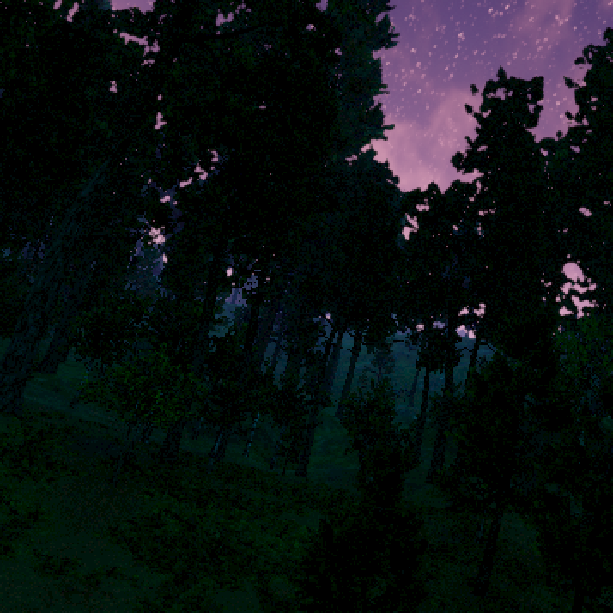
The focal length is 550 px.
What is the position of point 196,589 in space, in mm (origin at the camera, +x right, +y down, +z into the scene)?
(-3172, 8563, 18349)

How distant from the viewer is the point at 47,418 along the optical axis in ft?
110

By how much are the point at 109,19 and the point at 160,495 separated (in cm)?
5177

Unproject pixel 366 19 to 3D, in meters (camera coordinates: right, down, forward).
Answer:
(4.08, -19.04, 34.50)

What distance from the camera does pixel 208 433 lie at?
50536 millimetres

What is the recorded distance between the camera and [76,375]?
5472 centimetres

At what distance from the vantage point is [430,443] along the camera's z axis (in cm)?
6562

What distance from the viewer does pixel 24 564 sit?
58.3 feet

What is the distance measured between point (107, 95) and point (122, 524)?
46516 mm

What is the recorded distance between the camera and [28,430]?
91.9 ft

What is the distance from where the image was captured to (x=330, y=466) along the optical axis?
164ft

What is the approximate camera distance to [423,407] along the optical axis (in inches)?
1955

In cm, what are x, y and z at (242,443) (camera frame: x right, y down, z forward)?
(-524, 1204, 5185)

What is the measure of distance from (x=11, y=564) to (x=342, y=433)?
4308cm

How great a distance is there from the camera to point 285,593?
767 inches
